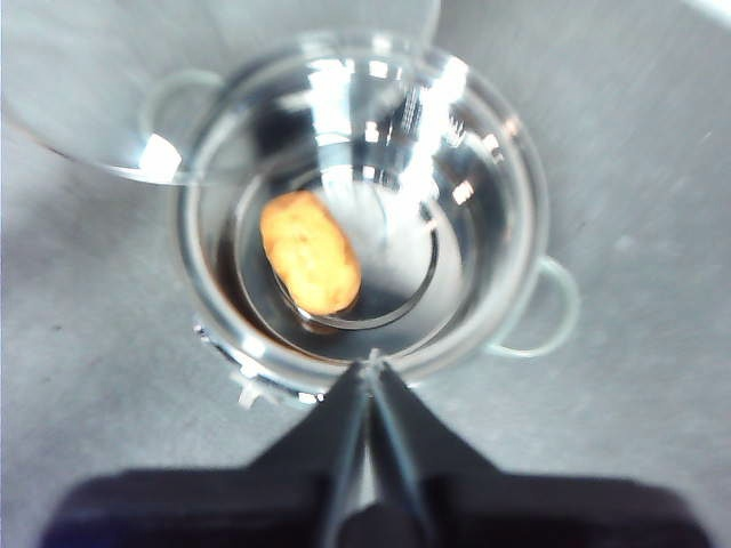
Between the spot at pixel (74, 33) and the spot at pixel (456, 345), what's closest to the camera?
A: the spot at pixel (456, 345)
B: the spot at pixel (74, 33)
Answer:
A
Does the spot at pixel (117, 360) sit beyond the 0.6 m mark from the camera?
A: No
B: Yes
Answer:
A
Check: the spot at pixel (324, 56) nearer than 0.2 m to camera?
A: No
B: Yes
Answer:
A
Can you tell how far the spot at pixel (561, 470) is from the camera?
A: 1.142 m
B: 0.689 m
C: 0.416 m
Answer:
C
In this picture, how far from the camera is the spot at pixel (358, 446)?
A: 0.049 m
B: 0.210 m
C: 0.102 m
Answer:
C
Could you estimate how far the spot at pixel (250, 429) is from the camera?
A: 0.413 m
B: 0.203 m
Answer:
A
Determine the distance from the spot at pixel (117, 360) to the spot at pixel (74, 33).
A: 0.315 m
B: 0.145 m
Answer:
A
